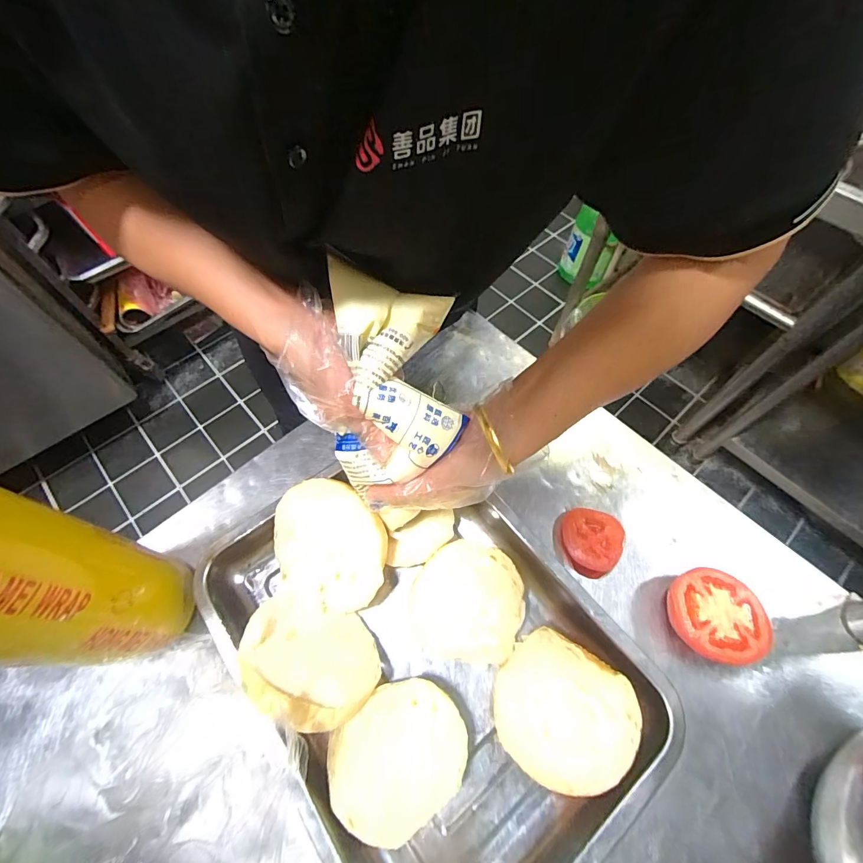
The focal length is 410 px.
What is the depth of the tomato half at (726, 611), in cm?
36.2
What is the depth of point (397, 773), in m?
0.291
